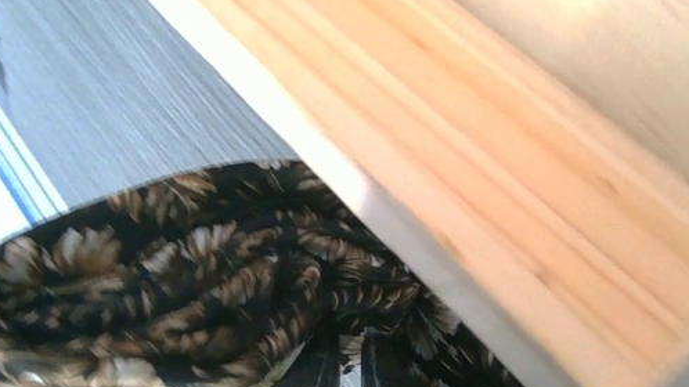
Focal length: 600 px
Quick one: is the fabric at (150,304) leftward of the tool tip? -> Yes
